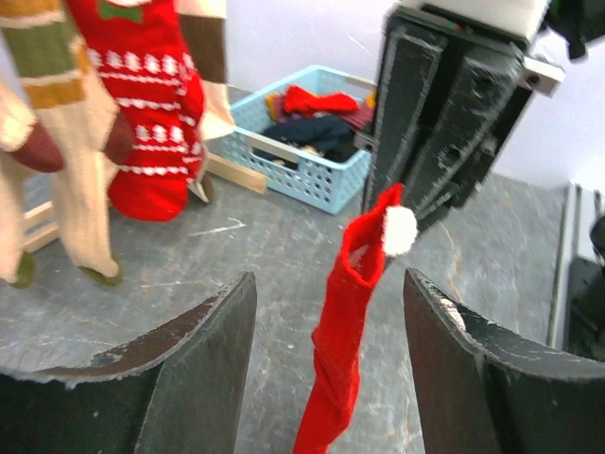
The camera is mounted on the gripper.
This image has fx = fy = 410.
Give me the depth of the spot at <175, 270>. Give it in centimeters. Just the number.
45.9

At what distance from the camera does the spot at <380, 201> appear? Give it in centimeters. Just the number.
18.4

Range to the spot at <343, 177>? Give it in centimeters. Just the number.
50.9

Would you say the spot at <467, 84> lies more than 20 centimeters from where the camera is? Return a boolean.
False

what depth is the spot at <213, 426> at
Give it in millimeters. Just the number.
97

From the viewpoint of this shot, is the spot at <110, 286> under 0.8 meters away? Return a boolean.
True

